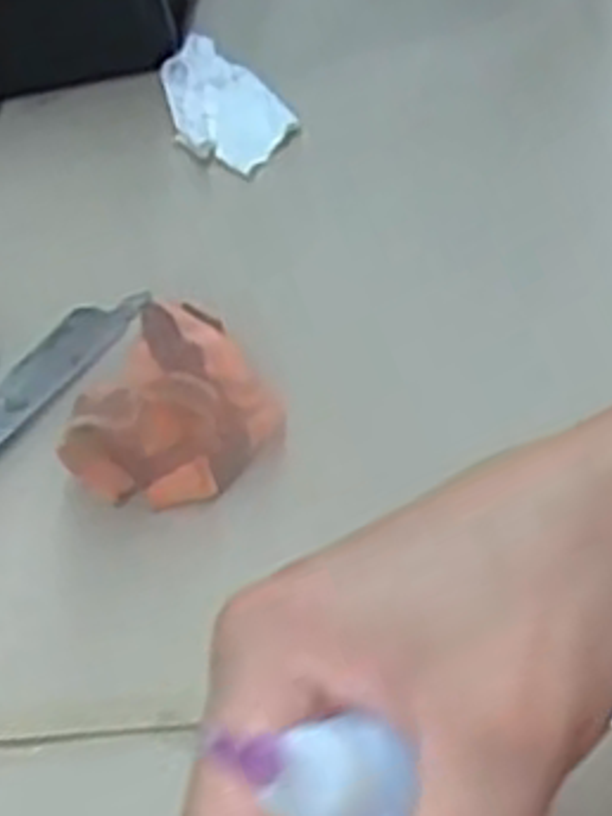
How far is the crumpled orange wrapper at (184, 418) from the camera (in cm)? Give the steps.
Opposite edges: (222, 323), (97, 496)
Physical span ≈ 6.5 cm
Apparent span = √((222 - 97)² + (496 - 323)²) = 213 px
Focal length ≈ 1410 px
Depth = focal length × physical span / apparent span = 1410 × 6.5 / 213 = 43.0 cm
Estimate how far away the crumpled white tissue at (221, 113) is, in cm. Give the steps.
Opposite edges: (162, 64), (270, 158)
Physical span ≈ 5.6 cm
Apparent span = √((270 - 162)² + (158 - 64)²) = 143 px
Depth = focal length × physical span / apparent span = 1410 × 5.6 / 143 = 55.2 cm
